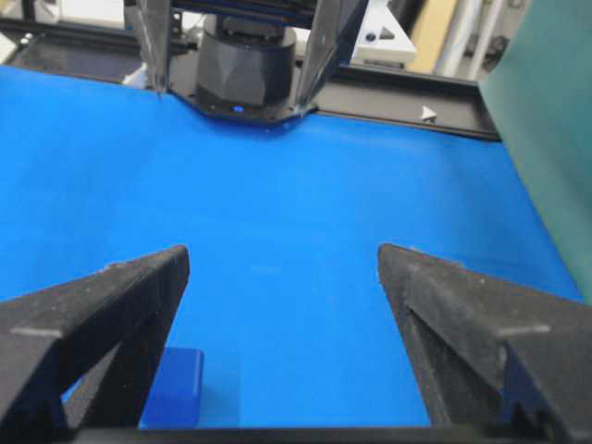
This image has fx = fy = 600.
Which one is closer up, the spot at pixel (502,21) or the black frame rail at (399,97)?
black frame rail at (399,97)
How far away does the spot at pixel (177,87) sit from the point where this was shot in centimetres? A rough figure will do. Leave out the unit.
77
Which one is less deep in the scene, the spot at pixel (165,220) or the spot at pixel (554,88)?
spot at pixel (165,220)
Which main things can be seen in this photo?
A blue surface, a small blue block, two dark gripper fingers, a black robot base, a dark rail, some white parts and a teal panel.
which is nearer, the spot at pixel (538,62) or the block at (175,387)
block at (175,387)
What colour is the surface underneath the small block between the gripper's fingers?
Blue
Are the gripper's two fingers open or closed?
The two fingers are open, with a wide gap between them.
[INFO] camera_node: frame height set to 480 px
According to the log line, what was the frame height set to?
480 px
